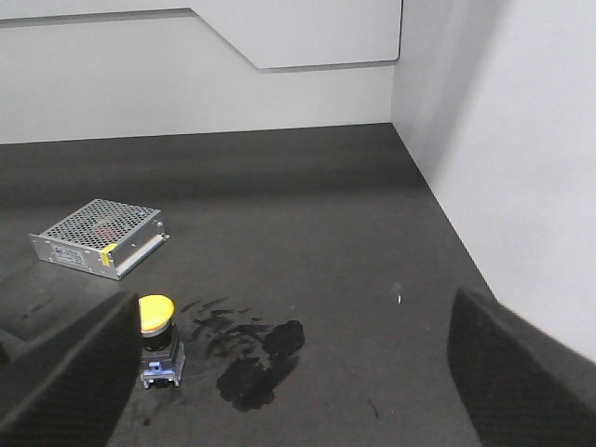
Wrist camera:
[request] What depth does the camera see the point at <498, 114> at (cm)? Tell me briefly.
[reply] Somewhere near 44.5 cm.
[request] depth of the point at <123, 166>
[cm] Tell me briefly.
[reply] Around 81.8 cm.
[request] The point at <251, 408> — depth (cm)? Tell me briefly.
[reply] Roughly 37.8 cm from the viewpoint.
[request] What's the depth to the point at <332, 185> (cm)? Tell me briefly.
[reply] 71.1 cm or so.
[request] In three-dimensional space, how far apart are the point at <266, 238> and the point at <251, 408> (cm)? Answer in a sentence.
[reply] I'd say 24.7 cm.
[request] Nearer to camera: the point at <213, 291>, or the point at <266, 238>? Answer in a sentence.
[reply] The closer one is the point at <213, 291>.
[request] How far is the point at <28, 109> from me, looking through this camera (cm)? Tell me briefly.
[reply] Around 91.6 cm.
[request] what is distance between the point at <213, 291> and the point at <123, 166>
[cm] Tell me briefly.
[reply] ~41.2 cm
